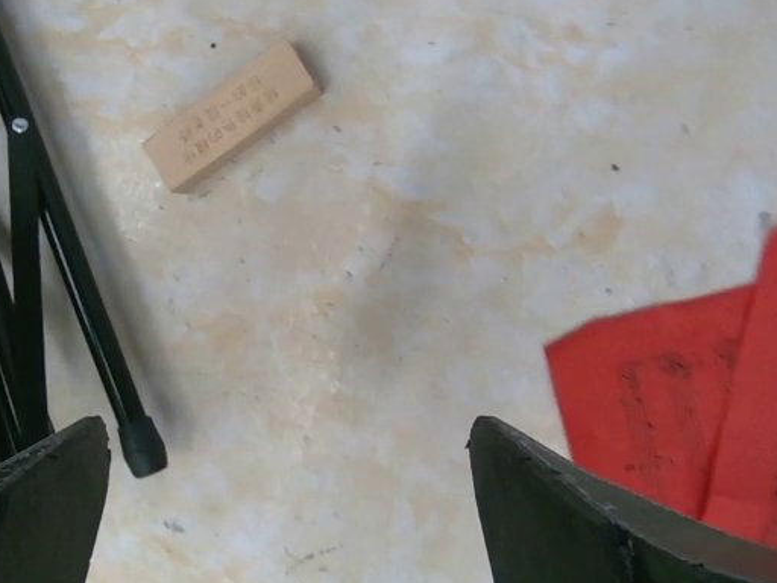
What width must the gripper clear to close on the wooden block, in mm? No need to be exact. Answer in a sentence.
Measured across, the wooden block comes to 26 millimetres.
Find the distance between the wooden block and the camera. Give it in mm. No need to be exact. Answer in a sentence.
Along the camera's viewing axis, the wooden block is 262 millimetres out.
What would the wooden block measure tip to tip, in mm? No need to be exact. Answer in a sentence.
A ruler laid along the wooden block would read about 74 millimetres.
